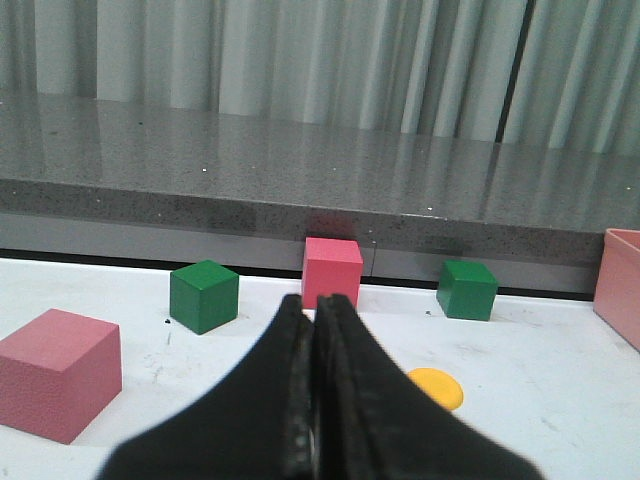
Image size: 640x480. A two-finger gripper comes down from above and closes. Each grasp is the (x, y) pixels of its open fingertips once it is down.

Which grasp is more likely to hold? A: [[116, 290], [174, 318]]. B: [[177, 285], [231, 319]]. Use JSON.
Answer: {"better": "B", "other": "slips"}

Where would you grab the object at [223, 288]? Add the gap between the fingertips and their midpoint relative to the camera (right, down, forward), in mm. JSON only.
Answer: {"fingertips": [[157, 303], [247, 302]], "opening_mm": 86, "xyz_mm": [-115, 84, 483]}

